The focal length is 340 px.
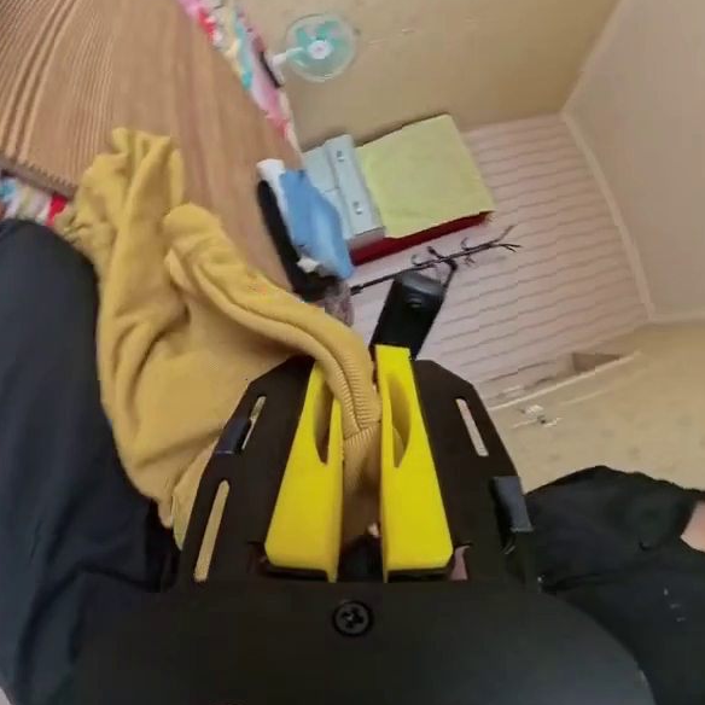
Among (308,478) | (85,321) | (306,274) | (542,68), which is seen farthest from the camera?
(542,68)

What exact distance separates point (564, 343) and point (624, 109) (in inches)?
86.75

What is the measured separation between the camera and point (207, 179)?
655 millimetres

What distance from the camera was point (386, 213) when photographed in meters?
2.708

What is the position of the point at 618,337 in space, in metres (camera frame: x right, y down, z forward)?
(2.547, -0.146, 2.673)

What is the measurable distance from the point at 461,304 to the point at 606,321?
1.486m

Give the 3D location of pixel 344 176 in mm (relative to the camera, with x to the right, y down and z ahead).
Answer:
(-78, -1457, 2634)

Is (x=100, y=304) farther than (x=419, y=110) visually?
No

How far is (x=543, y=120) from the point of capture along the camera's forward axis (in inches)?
107.13

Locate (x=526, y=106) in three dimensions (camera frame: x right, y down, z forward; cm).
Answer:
(169.1, -244.2, 258.8)

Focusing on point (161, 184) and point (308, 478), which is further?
point (161, 184)

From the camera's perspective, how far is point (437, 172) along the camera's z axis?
102.33 inches

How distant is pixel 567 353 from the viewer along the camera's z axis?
9.233ft

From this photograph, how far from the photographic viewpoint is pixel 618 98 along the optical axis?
1.814 metres

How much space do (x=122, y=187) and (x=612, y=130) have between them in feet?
11.792

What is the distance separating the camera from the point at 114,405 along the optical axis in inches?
8.86

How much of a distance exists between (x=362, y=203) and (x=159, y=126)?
2.306 m

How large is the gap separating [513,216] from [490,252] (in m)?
0.443

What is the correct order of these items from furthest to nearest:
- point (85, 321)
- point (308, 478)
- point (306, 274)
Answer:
point (306, 274), point (85, 321), point (308, 478)

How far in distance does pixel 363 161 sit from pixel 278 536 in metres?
3.154

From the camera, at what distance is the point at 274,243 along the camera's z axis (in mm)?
993

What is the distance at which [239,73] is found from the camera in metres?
1.049
